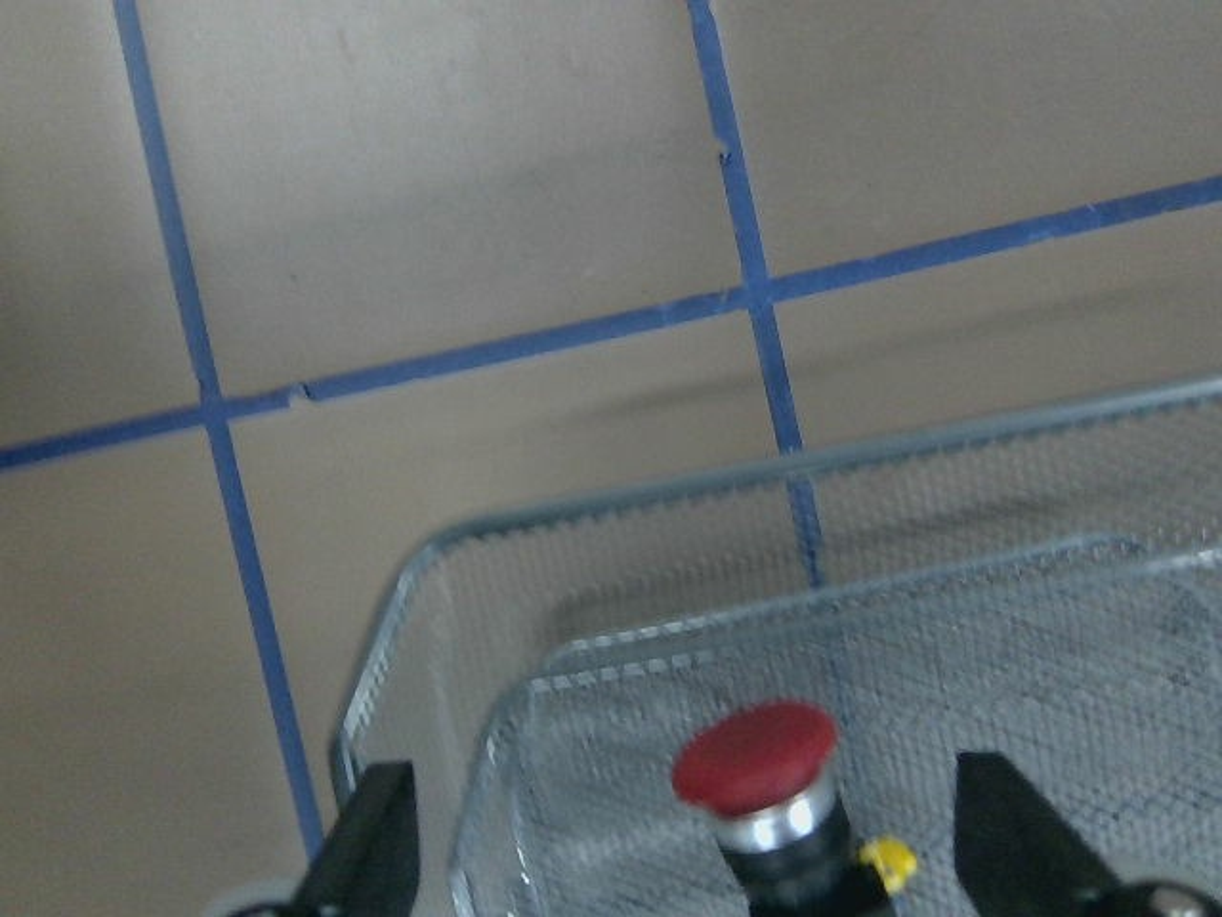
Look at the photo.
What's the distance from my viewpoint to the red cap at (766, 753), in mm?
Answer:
216 mm.
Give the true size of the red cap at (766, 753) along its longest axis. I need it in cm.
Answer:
Probably 4.3 cm.
